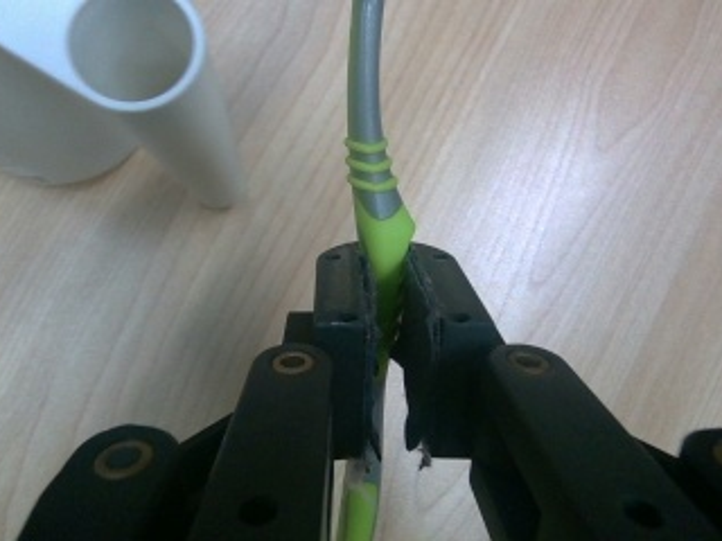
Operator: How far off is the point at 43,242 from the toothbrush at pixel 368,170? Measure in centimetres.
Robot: 13.1 cm
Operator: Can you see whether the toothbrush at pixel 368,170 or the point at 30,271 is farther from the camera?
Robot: the point at 30,271
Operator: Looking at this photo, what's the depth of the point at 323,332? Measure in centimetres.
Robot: 7.9 cm
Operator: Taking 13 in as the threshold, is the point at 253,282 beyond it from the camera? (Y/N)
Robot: N
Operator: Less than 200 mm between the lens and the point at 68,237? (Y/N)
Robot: Y
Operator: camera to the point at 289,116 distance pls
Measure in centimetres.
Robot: 17.6 cm
